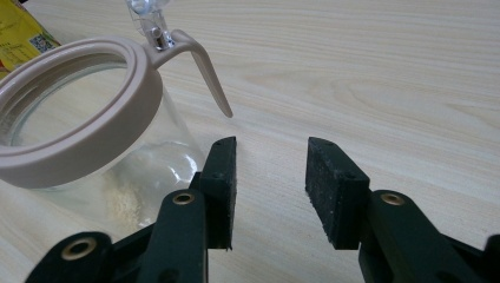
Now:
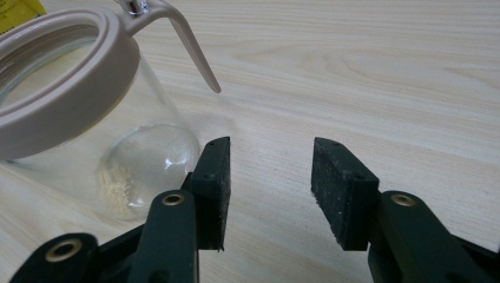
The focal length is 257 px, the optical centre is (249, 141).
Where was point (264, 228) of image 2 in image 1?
[271, 254]
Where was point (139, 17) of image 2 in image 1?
[165, 51]
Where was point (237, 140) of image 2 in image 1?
[246, 164]
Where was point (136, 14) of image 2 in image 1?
[162, 49]
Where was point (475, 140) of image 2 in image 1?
[475, 178]
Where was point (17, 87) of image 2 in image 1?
[39, 109]
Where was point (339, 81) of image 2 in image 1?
[345, 111]
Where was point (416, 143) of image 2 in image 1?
[419, 177]
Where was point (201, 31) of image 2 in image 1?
[211, 49]
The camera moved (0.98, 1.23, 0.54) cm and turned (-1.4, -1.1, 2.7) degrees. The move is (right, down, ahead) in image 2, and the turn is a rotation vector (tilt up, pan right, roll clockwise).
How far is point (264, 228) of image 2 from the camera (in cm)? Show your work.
Match in image 1: (271, 254)
Lens distortion: small
Corrected for the turn = (271, 254) rotated by (1.4, 1.1, -2.7) degrees = (281, 246)
Disparity in y = 246 - 228 = 18 px
Pixels from centre = 246 - 141 = 105 px
Depth = (focal length * move down - pixels from centre * move ahead) / disparity = (257 * 1.23 - 105 * 0.54) / 18 = (316.11 - 56.7) / 18 = 259.41 / 18 = 14.4 cm
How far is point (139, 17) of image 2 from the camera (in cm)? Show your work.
Match in image 1: (165, 51)
Lens distortion: small
Corrected for the turn = (165, 51) rotated by (1.4, 1.1, -2.7) degrees = (165, 48)
Disparity in y = 48 - 17 = 31 px
Pixels from centre = 48 - 141 = -93 px
Depth = (focal length * move down - pixels from centre * move ahead) / disparity = (257 * 1.23 - (-93) * 0.54) / 31 = (316.11 - (-50.22)) / 31 = 366.33 / 31 = 11.8 cm
